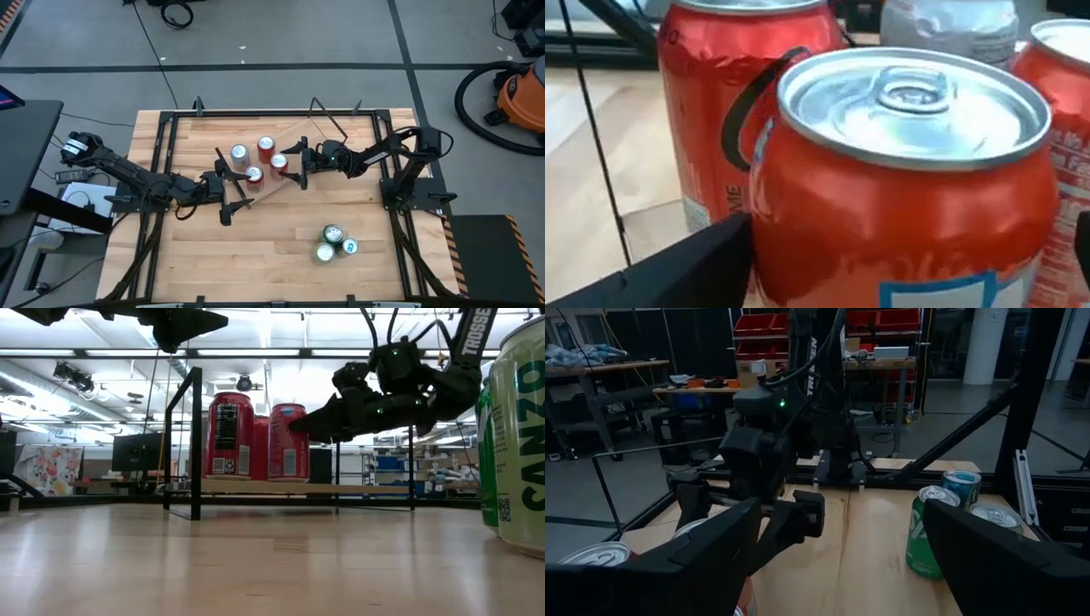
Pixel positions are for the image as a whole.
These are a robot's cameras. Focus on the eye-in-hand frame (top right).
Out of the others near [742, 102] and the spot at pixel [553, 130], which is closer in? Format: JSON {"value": "others near [742, 102]"}
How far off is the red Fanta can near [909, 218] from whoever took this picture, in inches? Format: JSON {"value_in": 3.5}
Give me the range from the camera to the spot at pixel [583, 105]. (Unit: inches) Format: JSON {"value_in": 18.9}
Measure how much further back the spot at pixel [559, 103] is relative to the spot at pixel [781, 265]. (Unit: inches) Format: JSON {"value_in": 15.0}
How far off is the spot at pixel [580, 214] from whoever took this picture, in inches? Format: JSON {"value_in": 13.2}
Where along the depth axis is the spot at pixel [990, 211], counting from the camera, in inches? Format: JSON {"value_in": 3.5}
